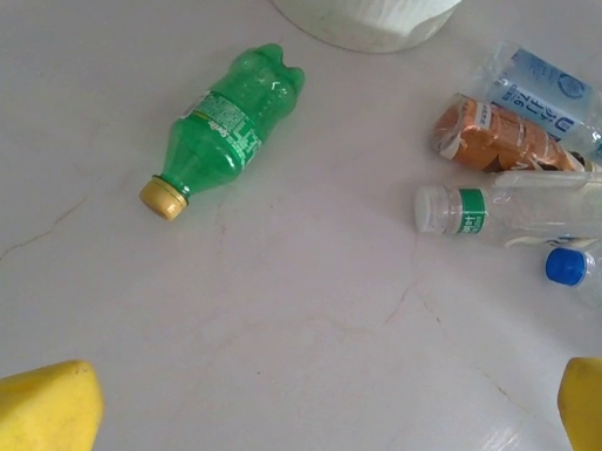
**How big is the orange-brown bottle @ (480, 136) along its longest side? Round it.**
approximately 6in

**Do you know how wide the green plastic bottle @ (218, 136) is? Round it.**
approximately 2in

**Before I do anything, I need to know how wide the orange-brown bottle @ (480, 136) is. Round it.**
approximately 2in

**Let me know the length of the green plastic bottle @ (218, 136). Round it.**
approximately 6in

**Range to the green plastic bottle @ (218, 136)? Round it.**
approximately 13in

**What depth does the camera see the blue-capped bottle @ (517, 81) at? Round it.**
approximately 16in

